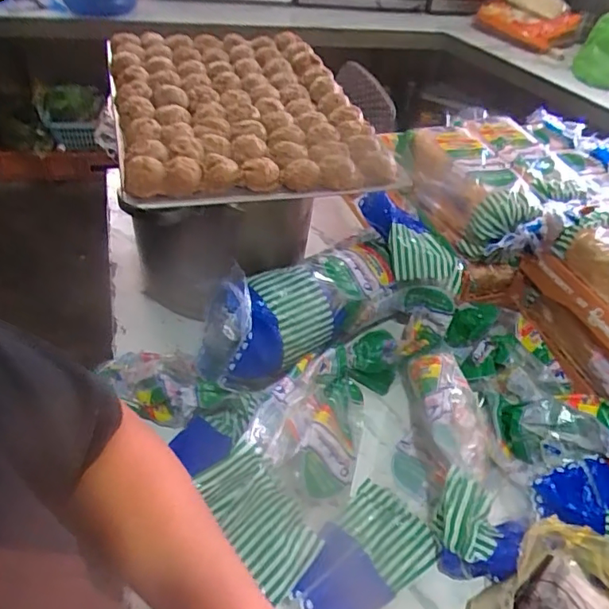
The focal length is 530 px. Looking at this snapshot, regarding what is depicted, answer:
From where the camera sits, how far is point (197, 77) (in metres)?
0.772

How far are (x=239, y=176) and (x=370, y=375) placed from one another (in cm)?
35.1

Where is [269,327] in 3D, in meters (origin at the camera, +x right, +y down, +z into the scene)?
(-0.046, 0.029, 0.683)

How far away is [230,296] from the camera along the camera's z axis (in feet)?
2.278

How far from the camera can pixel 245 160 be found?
0.613 meters

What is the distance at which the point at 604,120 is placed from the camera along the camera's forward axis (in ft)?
5.990

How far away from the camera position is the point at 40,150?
244.0cm

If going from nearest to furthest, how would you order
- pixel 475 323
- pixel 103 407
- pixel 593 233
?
pixel 103 407, pixel 593 233, pixel 475 323

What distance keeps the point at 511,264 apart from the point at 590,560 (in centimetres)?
43.2

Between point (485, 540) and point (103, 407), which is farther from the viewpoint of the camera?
point (485, 540)

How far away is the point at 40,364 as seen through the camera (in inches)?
12.85

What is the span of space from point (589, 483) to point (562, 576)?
13.7 cm

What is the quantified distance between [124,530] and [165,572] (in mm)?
36

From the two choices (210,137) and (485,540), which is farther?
(210,137)

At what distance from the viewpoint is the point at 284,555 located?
0.568m

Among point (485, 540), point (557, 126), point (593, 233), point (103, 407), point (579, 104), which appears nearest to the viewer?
point (103, 407)

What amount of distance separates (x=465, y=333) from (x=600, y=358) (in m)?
0.185

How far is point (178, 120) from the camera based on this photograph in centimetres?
66.2

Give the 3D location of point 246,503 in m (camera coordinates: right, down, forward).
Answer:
(-0.063, 0.214, 0.571)

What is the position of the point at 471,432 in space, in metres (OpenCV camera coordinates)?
(0.195, 0.150, 0.619)

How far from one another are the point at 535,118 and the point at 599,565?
113.4 cm

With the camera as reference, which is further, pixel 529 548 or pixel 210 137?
pixel 210 137

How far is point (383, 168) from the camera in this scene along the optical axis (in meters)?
0.620
